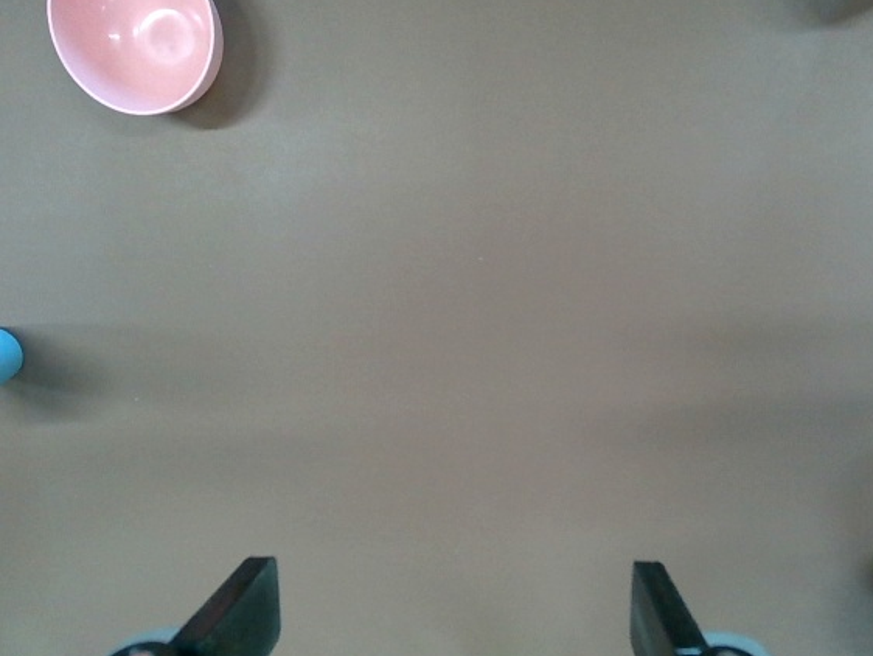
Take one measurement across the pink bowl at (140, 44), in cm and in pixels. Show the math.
Actual span: about 13.6 cm
Edges: (55, 48), (222, 48)
Span in the image = 222 - 55 = 167 px
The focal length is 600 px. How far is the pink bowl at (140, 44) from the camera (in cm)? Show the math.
Distance = focal length * actual span / span in the image = 600 * 13.6 / 167 = 48.9 cm
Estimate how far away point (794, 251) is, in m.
0.56
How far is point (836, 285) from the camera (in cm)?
56.3
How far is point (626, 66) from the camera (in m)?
0.52
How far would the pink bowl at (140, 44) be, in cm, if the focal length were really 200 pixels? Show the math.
Distance = focal length * actual span / span in the image = 200 * 13.6 / 167 = 16.3 cm
